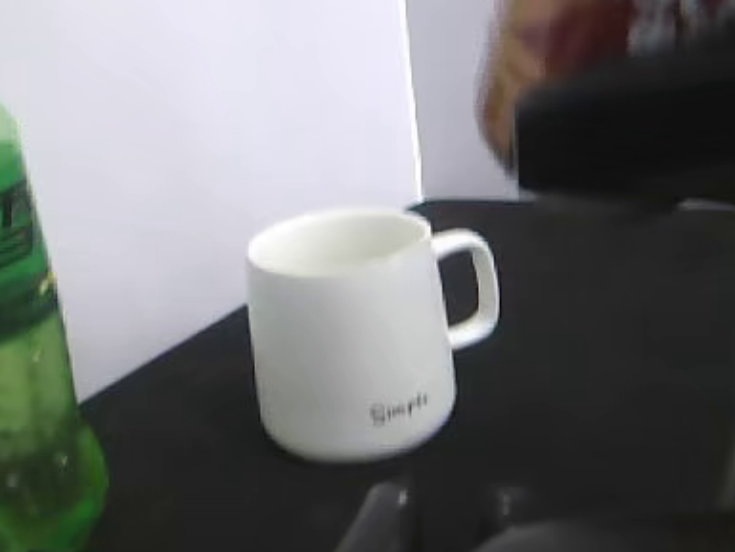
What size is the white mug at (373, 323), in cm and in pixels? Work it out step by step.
Physical span ≈ 12.2 cm
Opposite edges: (373, 207), (373, 459)
Span in pixels = 459 - 207 = 252 px
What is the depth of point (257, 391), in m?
0.44
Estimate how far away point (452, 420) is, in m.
0.43
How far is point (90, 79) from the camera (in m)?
0.48
